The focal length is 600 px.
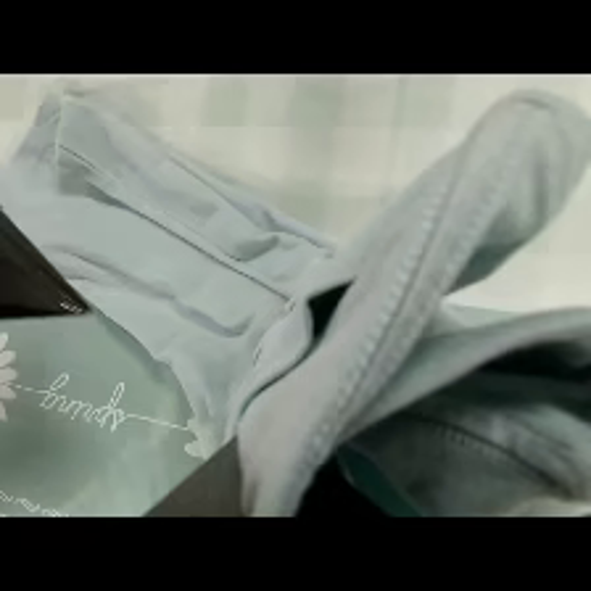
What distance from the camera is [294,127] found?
461mm

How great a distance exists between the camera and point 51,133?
55.0 centimetres

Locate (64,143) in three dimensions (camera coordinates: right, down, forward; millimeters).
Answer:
(-172, -165, 542)

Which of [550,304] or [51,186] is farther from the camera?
[51,186]

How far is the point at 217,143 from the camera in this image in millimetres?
489

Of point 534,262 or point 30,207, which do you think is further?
point 30,207

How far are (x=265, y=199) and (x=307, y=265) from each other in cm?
6.4

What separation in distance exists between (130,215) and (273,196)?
0.136 metres

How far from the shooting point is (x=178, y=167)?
50.2 cm

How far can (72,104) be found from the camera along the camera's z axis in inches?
21.24

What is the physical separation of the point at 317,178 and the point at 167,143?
13.8 cm

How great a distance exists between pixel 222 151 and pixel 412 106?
15.1cm

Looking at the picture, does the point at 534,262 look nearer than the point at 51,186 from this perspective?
Yes

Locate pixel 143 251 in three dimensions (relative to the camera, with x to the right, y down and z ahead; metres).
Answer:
(-0.096, -0.065, 0.513)

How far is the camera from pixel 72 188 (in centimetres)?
54.8

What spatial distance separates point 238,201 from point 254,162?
33 millimetres

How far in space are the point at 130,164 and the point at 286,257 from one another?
16.7cm

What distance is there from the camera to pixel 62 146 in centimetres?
54.2

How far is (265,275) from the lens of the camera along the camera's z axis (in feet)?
1.537

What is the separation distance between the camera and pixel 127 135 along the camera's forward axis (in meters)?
0.521

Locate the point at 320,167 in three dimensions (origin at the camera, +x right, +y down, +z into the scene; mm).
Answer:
(48, -121, 453)
